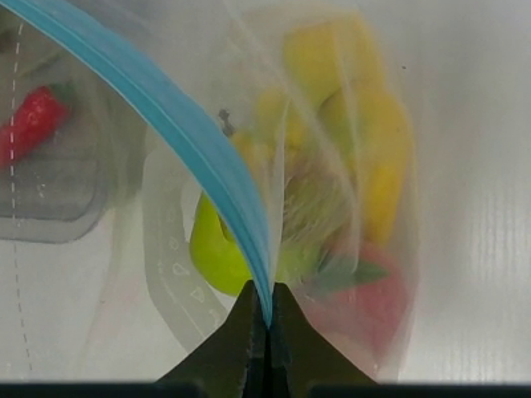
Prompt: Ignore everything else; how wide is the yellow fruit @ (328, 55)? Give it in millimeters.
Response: 60 mm

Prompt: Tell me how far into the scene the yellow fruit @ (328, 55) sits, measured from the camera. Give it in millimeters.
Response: 351 mm

